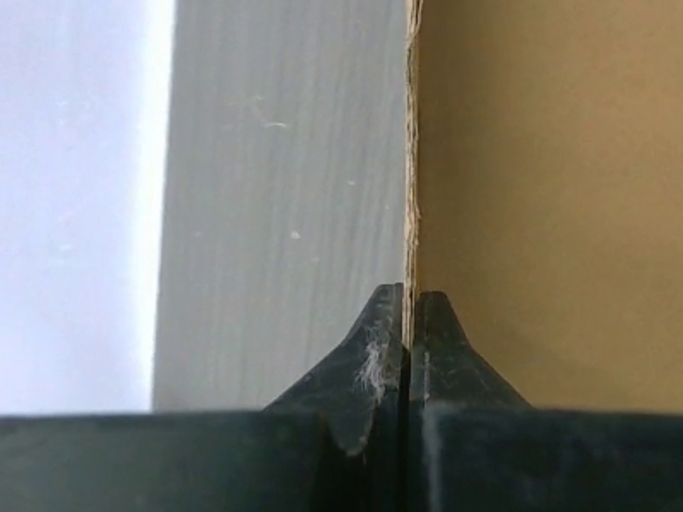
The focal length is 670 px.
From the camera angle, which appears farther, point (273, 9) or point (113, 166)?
point (113, 166)

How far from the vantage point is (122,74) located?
625 millimetres

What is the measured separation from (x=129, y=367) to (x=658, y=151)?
64.9cm

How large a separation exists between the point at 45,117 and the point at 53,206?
0.264 ft

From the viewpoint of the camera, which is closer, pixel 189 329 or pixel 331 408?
pixel 331 408

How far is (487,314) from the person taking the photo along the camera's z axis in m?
0.18

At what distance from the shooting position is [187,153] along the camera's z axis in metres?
0.61

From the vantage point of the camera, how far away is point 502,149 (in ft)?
0.58

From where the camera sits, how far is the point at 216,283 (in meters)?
0.60

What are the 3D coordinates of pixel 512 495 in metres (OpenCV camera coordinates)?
(0.008, 0.011, 0.032)

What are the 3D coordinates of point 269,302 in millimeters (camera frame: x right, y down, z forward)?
(-55, 36, 539)

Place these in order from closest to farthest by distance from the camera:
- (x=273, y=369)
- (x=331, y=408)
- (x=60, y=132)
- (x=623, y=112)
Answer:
1. (x=331, y=408)
2. (x=623, y=112)
3. (x=273, y=369)
4. (x=60, y=132)

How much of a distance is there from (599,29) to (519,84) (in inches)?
1.15

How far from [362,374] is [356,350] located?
11 millimetres

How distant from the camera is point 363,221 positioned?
444mm

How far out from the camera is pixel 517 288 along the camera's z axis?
0.590ft

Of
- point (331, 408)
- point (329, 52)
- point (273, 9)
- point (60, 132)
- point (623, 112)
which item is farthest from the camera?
point (60, 132)

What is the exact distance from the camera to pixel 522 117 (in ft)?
0.58

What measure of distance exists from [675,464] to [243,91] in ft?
1.73

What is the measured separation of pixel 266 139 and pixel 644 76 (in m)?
0.37

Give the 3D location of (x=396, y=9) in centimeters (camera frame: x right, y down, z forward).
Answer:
(3.3, -14.9, 39.7)

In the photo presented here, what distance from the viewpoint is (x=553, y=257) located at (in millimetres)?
181

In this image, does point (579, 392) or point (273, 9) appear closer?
point (579, 392)
